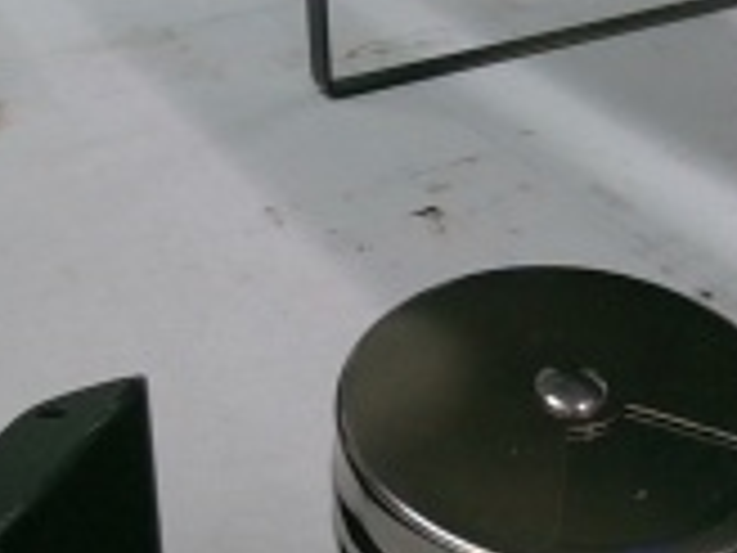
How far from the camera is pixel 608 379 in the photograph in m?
0.08

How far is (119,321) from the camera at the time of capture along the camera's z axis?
22.8cm

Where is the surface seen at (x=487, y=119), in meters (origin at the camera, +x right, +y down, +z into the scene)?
(0.038, -0.049, 0.317)

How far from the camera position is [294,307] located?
23.1cm

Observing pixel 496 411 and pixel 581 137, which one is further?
pixel 581 137

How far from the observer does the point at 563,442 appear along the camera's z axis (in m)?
0.08

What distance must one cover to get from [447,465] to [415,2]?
0.36 metres

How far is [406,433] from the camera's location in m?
0.08

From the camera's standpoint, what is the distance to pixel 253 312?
0.23 metres

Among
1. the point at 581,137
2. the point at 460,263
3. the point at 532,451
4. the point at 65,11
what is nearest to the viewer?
the point at 532,451

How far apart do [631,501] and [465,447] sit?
1.4 cm

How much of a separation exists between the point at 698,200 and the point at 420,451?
0.22 meters

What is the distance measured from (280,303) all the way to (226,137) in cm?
9.1

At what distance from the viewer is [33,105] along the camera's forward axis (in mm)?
330

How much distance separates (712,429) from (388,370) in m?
0.03

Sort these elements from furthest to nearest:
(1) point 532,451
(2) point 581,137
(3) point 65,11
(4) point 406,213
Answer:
1. (3) point 65,11
2. (2) point 581,137
3. (4) point 406,213
4. (1) point 532,451

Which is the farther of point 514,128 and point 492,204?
point 514,128

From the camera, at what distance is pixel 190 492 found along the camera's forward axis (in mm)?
183

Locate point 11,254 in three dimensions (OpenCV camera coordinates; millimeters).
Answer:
(-90, -5, 254)

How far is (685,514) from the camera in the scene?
0.231 ft

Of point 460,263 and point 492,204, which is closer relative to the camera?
point 460,263

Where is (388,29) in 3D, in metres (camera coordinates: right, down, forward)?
(0.009, -0.093, 0.384)
